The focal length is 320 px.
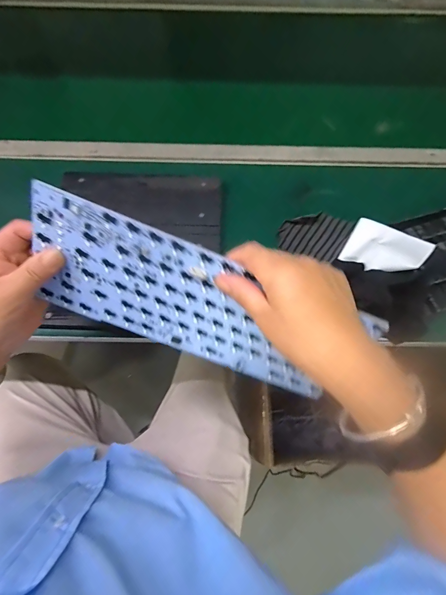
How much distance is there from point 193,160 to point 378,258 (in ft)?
1.089

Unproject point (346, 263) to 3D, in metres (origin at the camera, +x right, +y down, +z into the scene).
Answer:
(0.162, -0.045, 0.419)

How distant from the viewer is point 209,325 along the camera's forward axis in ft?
0.999

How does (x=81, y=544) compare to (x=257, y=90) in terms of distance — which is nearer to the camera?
(x=81, y=544)

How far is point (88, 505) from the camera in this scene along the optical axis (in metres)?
0.289

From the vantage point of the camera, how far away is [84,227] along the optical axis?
259 millimetres

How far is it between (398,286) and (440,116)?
76.3 cm

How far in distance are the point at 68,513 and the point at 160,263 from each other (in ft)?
0.734

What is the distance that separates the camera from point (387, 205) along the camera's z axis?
1.646 ft

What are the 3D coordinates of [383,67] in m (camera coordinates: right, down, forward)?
(0.420, -0.603, 0.836)

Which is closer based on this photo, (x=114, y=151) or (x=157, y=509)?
(x=157, y=509)

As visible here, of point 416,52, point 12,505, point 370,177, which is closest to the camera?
point 12,505

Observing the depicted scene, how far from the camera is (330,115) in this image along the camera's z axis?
1.921 ft

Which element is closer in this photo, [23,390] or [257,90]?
[257,90]

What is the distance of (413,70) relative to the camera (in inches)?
32.68

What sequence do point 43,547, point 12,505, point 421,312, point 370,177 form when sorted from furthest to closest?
point 370,177 → point 421,312 → point 12,505 → point 43,547

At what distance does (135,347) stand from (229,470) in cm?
68.0

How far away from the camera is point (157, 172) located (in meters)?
0.511

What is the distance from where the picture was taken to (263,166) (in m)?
0.525

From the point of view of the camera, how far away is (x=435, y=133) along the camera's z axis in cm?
89.1

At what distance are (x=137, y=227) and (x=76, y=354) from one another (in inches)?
39.82

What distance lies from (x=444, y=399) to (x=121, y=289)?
2.284ft

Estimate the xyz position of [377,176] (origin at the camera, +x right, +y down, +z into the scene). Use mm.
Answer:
(257, -200, 529)
